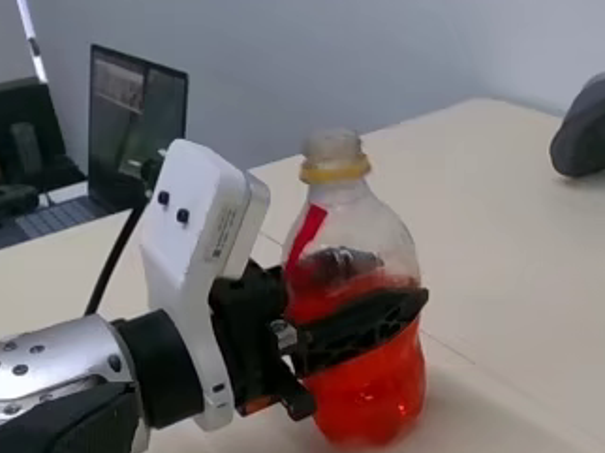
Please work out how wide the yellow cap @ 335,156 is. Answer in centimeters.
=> Approx. 2.5 centimeters
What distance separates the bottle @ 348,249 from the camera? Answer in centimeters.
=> Approx. 30.9 centimeters
